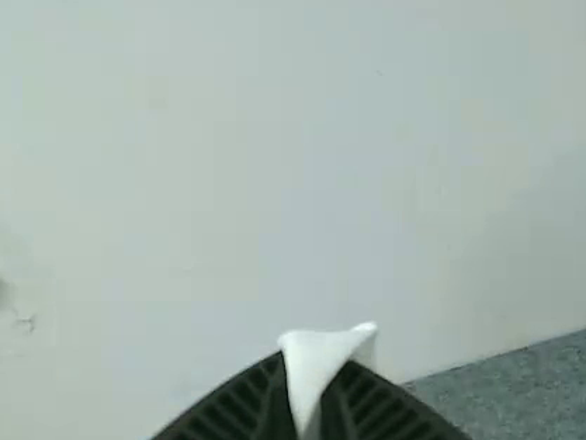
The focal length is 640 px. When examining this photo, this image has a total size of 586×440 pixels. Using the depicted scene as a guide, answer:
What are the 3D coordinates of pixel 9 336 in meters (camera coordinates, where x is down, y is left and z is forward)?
(0.109, 0.264, 0.612)

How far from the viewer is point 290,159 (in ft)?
1.741

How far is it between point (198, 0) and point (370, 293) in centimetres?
29.6

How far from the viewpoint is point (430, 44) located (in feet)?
1.590

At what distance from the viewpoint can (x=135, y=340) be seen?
24.68 inches

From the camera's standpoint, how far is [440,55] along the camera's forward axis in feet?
1.608

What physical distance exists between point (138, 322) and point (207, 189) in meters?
0.163

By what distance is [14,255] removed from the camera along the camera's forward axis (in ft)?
1.888

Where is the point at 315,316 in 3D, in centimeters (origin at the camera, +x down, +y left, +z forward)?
(9.4, -2.2, 61.5)

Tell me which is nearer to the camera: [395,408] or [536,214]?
[395,408]

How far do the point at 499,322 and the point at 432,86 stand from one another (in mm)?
249

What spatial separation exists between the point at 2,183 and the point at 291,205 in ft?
0.773

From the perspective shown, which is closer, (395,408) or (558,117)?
(395,408)

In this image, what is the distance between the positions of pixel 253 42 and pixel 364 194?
6.13 inches

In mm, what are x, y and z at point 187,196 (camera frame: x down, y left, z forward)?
(-20, 88, 546)

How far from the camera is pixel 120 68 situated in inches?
19.42

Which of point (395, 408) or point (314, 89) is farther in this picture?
point (314, 89)

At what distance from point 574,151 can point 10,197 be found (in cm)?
47.1

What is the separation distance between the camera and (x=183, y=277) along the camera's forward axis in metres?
0.592

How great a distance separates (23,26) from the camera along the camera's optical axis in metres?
0.476

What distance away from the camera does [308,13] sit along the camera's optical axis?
0.470 meters
